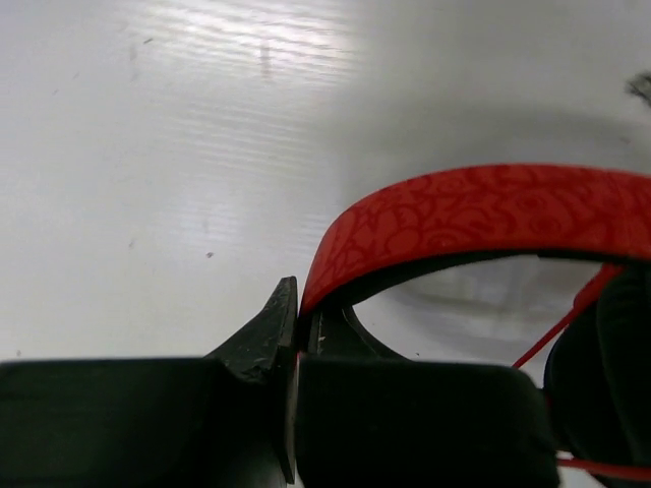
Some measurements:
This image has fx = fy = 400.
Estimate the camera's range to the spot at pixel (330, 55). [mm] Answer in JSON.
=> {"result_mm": 179}
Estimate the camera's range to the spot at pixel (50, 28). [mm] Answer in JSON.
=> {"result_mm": 186}
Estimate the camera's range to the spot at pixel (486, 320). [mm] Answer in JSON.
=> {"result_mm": 237}
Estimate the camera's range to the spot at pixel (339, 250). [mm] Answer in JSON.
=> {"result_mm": 107}
